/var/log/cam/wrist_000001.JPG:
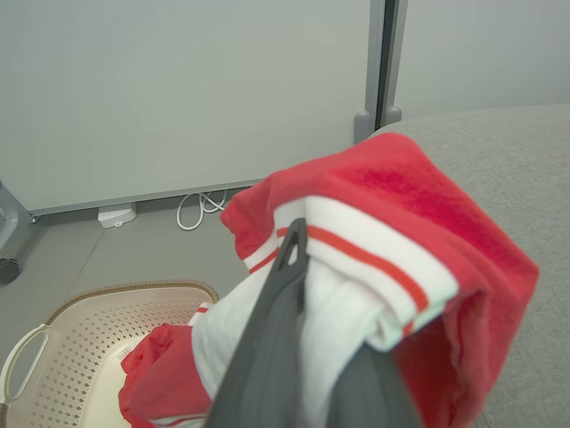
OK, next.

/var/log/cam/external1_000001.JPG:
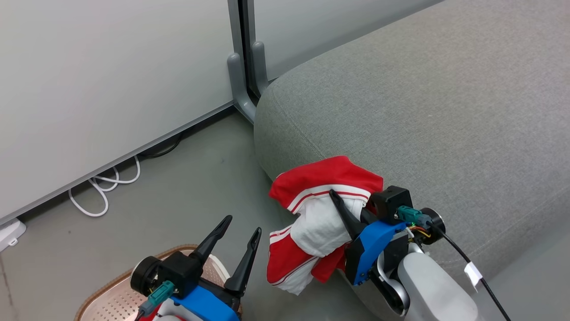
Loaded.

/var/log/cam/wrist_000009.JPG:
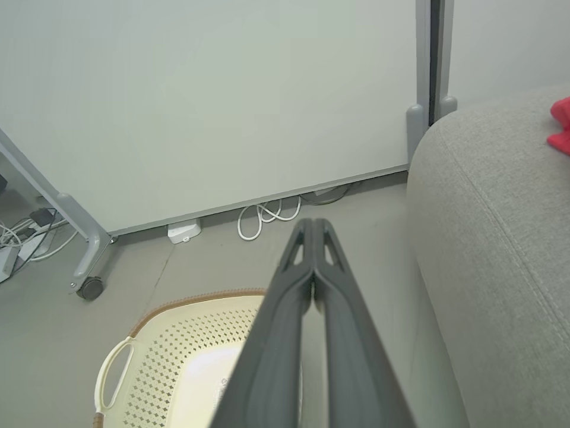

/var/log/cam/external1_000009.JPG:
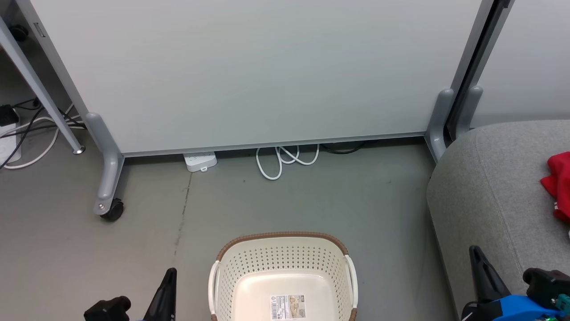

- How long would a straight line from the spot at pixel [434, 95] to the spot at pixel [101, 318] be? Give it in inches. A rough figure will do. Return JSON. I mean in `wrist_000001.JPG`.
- {"value_in": 33}
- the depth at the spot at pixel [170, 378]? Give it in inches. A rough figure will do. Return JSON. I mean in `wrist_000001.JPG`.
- {"value_in": 6}
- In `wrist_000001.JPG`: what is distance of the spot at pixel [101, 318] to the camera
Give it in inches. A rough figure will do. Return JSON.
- {"value_in": 21}
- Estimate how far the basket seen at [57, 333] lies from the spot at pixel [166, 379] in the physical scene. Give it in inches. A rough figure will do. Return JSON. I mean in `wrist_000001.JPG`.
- {"value_in": 19}
